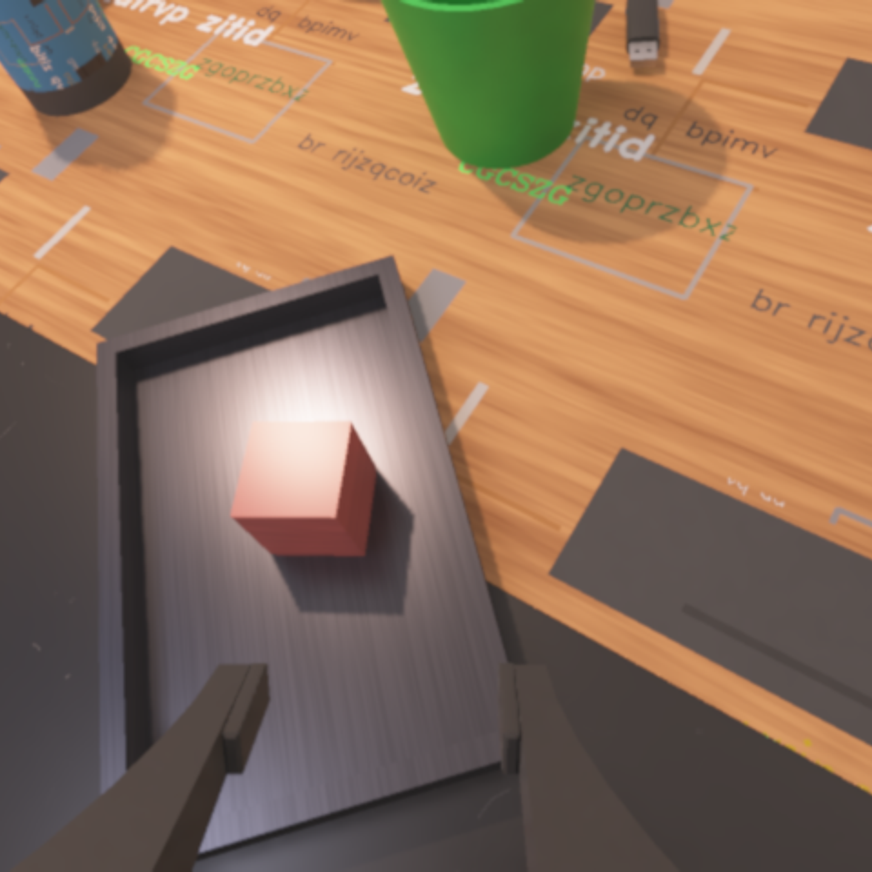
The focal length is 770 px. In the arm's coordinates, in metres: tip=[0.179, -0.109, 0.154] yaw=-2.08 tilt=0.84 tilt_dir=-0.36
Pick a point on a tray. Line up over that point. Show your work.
Tray: pixel (313, 618)
Going straight down, the gripper lands at: (496, 776)
Offset right in the picture ≈ -0.057 m
Offset up in the picture ≈ 0.046 m
Picture right, in the arm's axes = (cos(yaw), sin(yaw)) = (cos(-2.08), sin(-2.08)) = (-0.487, -0.873)
Picture up, in the arm's axes = (-sin(yaw), cos(yaw)) = (0.873, -0.487)
Move = offset right × picture right + offset up × picture up = -0.057 × (-0.487, -0.873) + 0.046 × (0.873, -0.487) = (0.068, 0.027) m
New position = tip + move = (0.179, -0.109) + (0.068, 0.027) = (0.247, -0.082) m
Distance to move = √(0.068² + 0.027²) = 0.073 m
Lined up already (within 0.02 m)? 0.073 ≥ 0.02, so no
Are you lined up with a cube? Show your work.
Cube: pixel (306, 487)
Going straight down, the gripper lands at: (496, 776)
Offset right in the picture ≈ -0.050 m
Offset up in the picture ≈ 0.076 m
Picture right, in the arm's axes = (cos(yaw), sin(yaw)) = (cos(-2.08), sin(-2.08)) = (-0.487, -0.873)
Picture up, in the arm's axes = (-sin(yaw), cos(yaw)) = (0.873, -0.487)
Move = offset right × picture right + offset up × picture up = -0.050 × (-0.487, -0.873) + 0.076 × (0.873, -0.487) = (0.091, 0.007) m
New position = tip + move = (0.179, -0.109) + (0.091, 0.007) = (0.270, -0.102) m
Distance to move = √(0.091² + 0.007²) = 0.091 m
Lined up (within 0.02 m)? 0.091 ≥ 0.02, so no
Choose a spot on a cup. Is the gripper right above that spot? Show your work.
Cup: pixel (496, 73)
Going straight down, the gripper lands at: (496, 776)
Offset right in the picture ≈ 0.010 m
Offset up in the picture ≈ 0.231 m
Picture right, in the arm's axes = (cos(yaw), sin(yaw)) = (cos(-2.08), sin(-2.08)) = (-0.487, -0.873)
Picture up, in the arm's axes = (-sin(yaw), cos(yaw)) = (0.873, -0.487)
Move = offset right × picture right + offset up × picture up = 0.010 × (-0.487, -0.873) + 0.231 × (0.873, -0.487) = (0.197, -0.121) m
New position = tip + move = (0.179, -0.109) + (0.197, -0.121) = (0.376, -0.230) m
Distance to move = √(0.197² + (-0.121)²) = 0.231 m
Lined up (within 0.02 m)? 0.231 ≥ 0.02, so no
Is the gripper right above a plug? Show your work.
Plug: pixel (642, 33)
Going straight down, the gripper lands at: (496, 776)
Offset right in the picture ≈ 0.072 m
Offset up in the picture ≈ 0.305 m
Picture right, in the arm's axes = (cos(yaw), sin(yaw)) = (cos(-2.08), sin(-2.08)) = (-0.487, -0.873)
Picture up, in the arm's axes = (-sin(yaw), cos(yaw)) = (0.873, -0.487)
Move = offset right × picture right + offset up × picture up = 0.072 × (-0.487, -0.873) + 0.305 × (0.873, -0.487) = (0.231, -0.211) m
New position = tip + move = (0.179, -0.109) + (0.231, -0.211) = (0.410, -0.320) m
Distance to move = √(0.231² + (-0.211)²) = 0.313 m
Lined up (within 0.02 m)? 0.313 ≥ 0.02, so no
